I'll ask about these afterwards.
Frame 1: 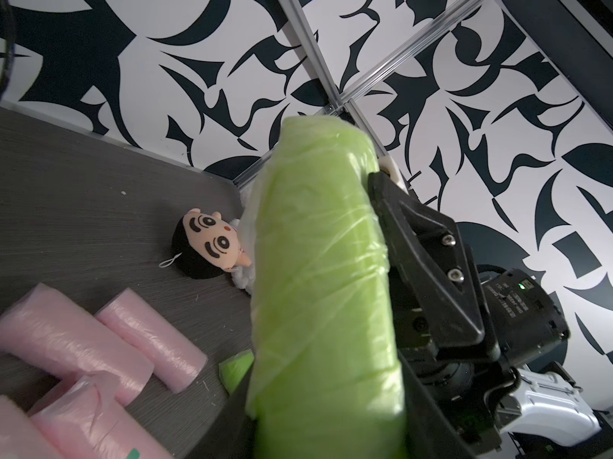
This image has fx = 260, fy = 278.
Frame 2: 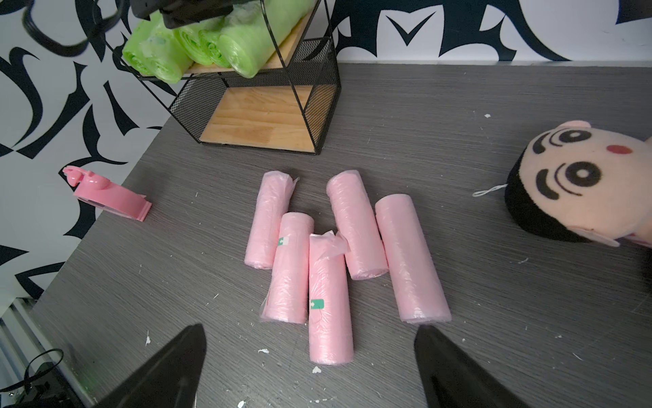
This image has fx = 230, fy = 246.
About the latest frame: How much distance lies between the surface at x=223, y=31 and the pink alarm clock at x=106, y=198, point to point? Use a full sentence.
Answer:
Measured point to point, the surface at x=223, y=31 and the pink alarm clock at x=106, y=198 are 355 mm apart.
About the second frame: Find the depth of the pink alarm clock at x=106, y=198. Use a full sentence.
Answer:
The camera is separated from the pink alarm clock at x=106, y=198 by 410 mm.
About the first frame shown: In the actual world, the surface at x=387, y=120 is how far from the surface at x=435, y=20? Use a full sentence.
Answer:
In the real scene, the surface at x=387, y=120 and the surface at x=435, y=20 are separated by 287 mm, point to point.
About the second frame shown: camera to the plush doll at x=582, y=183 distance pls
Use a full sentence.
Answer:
In camera coordinates, the plush doll at x=582, y=183 has a depth of 200 mm.
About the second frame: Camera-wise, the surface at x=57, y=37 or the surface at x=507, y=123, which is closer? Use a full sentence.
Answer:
The nearer to the camera, of the surface at x=57, y=37 and the surface at x=507, y=123, is the surface at x=507, y=123.
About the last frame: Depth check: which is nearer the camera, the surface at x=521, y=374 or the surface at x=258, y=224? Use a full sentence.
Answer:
For the surface at x=521, y=374 versus the surface at x=258, y=224, closer to the camera is the surface at x=521, y=374.
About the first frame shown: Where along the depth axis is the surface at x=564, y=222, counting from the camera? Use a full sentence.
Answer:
The surface at x=564, y=222 lies at roughly 588 mm from the camera.
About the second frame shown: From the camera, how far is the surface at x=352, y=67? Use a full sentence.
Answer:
The distance from the camera to the surface at x=352, y=67 is 493 mm.
